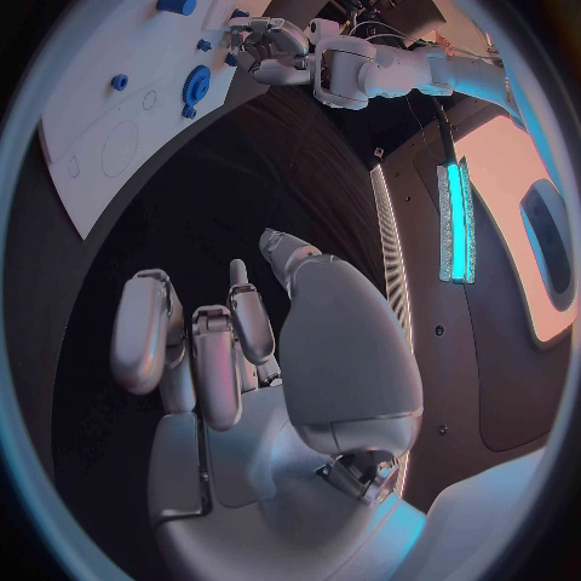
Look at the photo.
### Give an estimate of the distance between pixel (x=370, y=153) and pixel (x=425, y=323).
Options: 271 cm | 131 cm
271 cm

### Pixel (x=392, y=283) or pixel (x=340, y=115), which one's closer?
Options: pixel (x=340, y=115) | pixel (x=392, y=283)
pixel (x=392, y=283)

### Roughly how far is pixel (x=393, y=247) from pixel (x=340, y=115) in the actual scene?
Options: 210 cm | 451 cm | 98 cm | 968 cm
210 cm

### How far is pixel (x=426, y=259) from me, looking through this camera?
Options: 230 cm | 131 cm | 406 cm
131 cm

### Distance of pixel (x=370, y=153) from the lens?
Options: 525 cm | 360 cm | 169 cm | 246 cm
246 cm

### Determine the distance from pixel (x=426, y=259) to pixel (x=408, y=207).
Options: 73 cm | 129 cm
73 cm

### Find the distance between pixel (x=393, y=247) and the camera.
Options: 166 cm | 281 cm
166 cm

### What's the distance to pixel (x=408, y=207) from the camera position?
Options: 338 cm | 168 cm | 84 cm | 680 cm
168 cm

